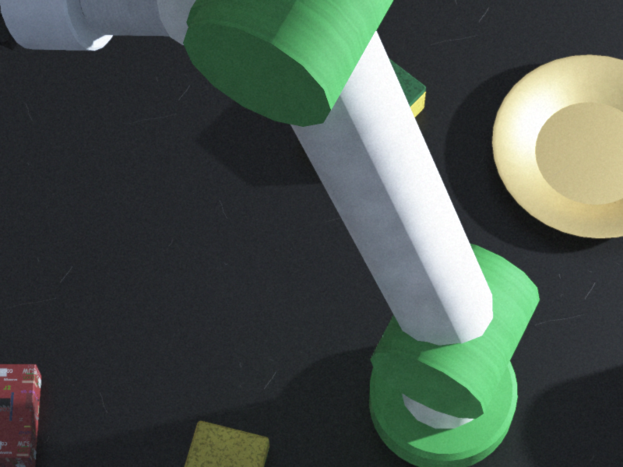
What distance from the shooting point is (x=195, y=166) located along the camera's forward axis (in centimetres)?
141.3

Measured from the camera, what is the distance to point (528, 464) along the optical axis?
131.1cm

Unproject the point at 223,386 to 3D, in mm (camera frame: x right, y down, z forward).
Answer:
(-68, 118, 1337)

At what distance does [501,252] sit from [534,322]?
6.4 centimetres

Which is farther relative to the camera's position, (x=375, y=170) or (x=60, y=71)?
(x=60, y=71)

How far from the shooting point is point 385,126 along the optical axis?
37.27 inches

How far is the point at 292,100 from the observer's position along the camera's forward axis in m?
0.883

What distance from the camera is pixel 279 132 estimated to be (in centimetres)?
142.4

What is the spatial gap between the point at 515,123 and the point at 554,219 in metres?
0.091

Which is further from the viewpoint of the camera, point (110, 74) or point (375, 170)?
point (110, 74)

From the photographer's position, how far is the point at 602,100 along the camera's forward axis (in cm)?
142.8

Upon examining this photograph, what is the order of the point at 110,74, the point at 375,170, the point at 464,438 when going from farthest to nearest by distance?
the point at 110,74 > the point at 464,438 > the point at 375,170

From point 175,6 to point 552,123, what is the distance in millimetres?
508

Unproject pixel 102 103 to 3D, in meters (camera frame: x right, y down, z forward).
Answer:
(-0.173, -0.108, 1.436)

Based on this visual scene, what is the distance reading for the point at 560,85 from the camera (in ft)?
4.680

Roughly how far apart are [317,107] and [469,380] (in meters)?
0.320

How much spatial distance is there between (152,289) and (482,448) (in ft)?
0.951

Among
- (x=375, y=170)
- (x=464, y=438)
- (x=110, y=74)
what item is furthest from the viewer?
(x=110, y=74)

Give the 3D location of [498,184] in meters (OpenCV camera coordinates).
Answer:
(0.151, -0.040, 1.404)

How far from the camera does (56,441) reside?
1.321 meters

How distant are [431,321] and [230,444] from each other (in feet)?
0.823

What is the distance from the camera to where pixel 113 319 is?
1.360 meters

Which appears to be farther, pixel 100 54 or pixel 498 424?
pixel 100 54
